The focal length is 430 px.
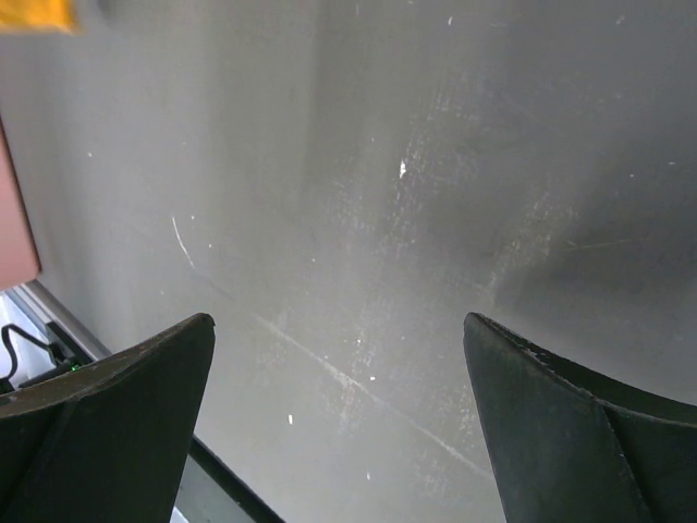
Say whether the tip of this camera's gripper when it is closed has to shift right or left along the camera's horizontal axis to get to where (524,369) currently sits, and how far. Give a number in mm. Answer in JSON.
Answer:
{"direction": "right", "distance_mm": 45}

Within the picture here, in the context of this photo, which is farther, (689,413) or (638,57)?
(638,57)

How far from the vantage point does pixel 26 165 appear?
1.378ft

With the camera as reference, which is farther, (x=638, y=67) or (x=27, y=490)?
(x=638, y=67)

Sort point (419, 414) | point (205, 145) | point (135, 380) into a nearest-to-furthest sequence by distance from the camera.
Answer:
1. point (135, 380)
2. point (419, 414)
3. point (205, 145)

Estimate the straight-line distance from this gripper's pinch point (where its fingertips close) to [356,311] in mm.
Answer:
58

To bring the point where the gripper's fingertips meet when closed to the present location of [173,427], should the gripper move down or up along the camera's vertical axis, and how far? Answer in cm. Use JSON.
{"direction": "down", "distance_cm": 2.3}

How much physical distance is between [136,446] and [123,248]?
0.292 meters

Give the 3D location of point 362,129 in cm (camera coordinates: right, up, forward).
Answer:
(0.5, 5.4, 17.0)

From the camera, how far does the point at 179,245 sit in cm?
28.9

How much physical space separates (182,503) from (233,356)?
11.02 inches

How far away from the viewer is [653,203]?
119 mm

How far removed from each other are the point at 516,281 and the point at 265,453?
0.244 m

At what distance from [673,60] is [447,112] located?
0.205 ft

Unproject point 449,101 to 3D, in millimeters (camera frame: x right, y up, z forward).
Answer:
(34, 56, 145)

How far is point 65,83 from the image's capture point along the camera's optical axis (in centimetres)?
31.2

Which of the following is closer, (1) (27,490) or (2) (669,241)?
(1) (27,490)

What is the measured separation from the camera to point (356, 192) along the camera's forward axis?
182 millimetres

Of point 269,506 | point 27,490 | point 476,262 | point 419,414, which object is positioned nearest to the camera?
point 27,490

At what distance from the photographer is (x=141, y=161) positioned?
11.13 inches

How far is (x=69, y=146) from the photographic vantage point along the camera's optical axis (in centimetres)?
34.5

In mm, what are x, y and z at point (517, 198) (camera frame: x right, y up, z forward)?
(57, 22, 142)

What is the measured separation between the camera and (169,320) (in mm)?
338

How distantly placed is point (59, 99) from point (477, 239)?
342 mm

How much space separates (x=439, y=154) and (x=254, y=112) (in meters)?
0.098

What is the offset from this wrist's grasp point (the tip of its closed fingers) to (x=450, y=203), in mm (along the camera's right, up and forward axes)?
(41, 43, 9)

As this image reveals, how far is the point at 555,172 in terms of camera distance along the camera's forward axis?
132 mm
